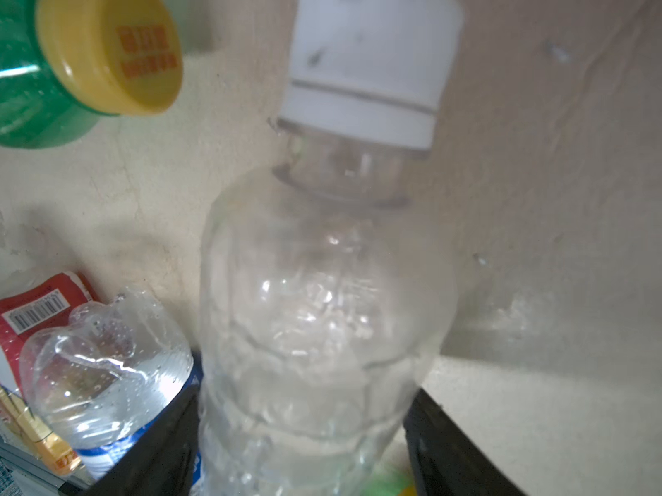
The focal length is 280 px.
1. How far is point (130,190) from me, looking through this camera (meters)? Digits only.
0.126
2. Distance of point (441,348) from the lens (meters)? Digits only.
0.110
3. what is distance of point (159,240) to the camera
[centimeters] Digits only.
13.2
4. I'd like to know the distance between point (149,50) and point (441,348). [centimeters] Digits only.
12.8
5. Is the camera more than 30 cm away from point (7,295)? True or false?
False
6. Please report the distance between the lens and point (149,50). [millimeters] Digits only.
66
